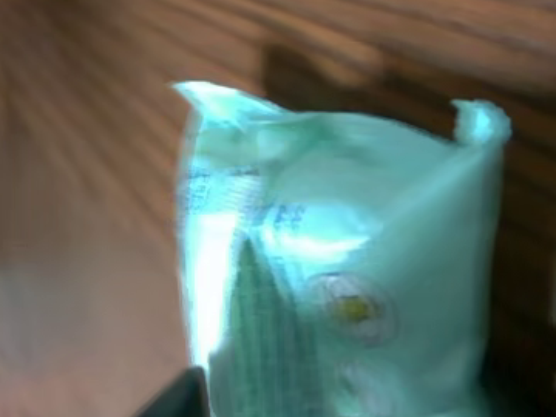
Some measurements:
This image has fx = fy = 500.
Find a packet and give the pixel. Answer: (349, 328)
